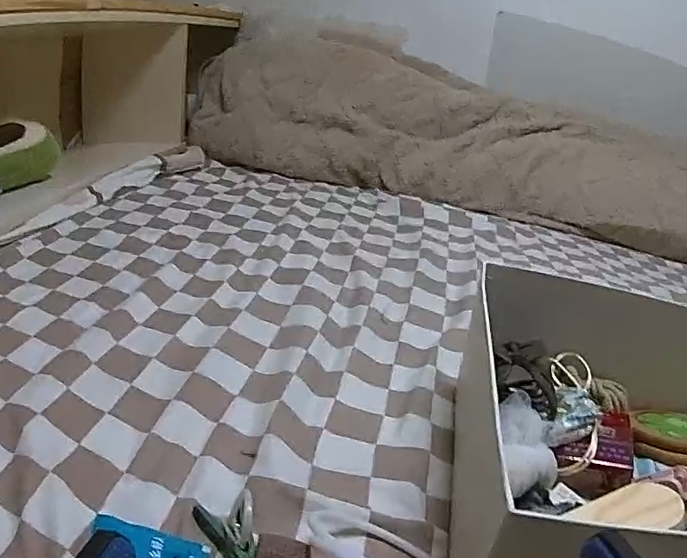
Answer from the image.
Looking at this photo, what's the depth of point (654, 485) (mm)? No need to be exact. Return JSON. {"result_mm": 241}
Give me the depth of the checkered bedspread at pixel (100, 355). Use mm. No need to be exact. Return JSON. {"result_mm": 391}
Could you work out the distance between the checkered bedspread at pixel (100, 355) and point (596, 135) (mm)? No need to be exact. Return JSON. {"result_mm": 974}
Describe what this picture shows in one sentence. A bed with a brown and white checkered cover has an open box of assorted small items on it, with a few more items at the near edge, a rumpled tan blanket along the back and a wooden shelf unit on the left.
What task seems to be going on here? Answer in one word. Tidying
